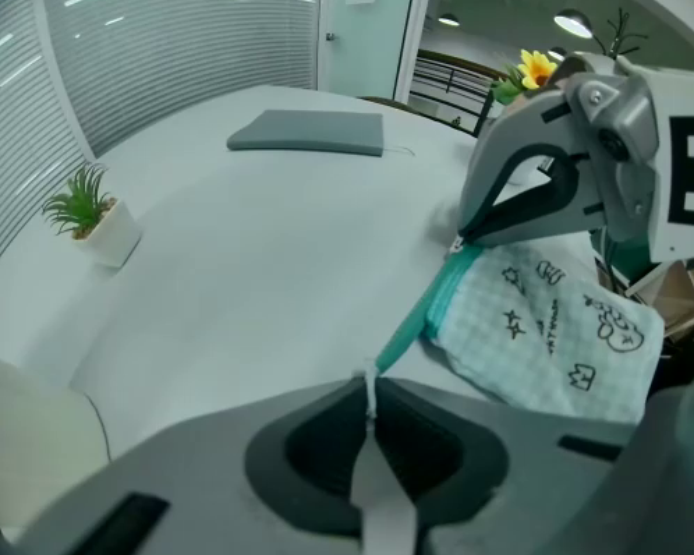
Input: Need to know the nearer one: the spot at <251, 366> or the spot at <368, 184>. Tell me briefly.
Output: The spot at <251, 366> is nearer the lens.
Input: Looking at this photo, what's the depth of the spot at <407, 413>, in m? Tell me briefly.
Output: That's 0.070 meters.
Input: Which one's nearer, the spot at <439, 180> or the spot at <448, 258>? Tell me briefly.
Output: The spot at <448, 258> is closer to the camera.
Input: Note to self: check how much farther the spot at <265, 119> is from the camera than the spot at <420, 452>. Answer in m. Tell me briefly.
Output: 0.232 meters behind.
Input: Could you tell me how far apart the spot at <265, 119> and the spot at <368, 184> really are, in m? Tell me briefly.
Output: Just about 0.245 meters.
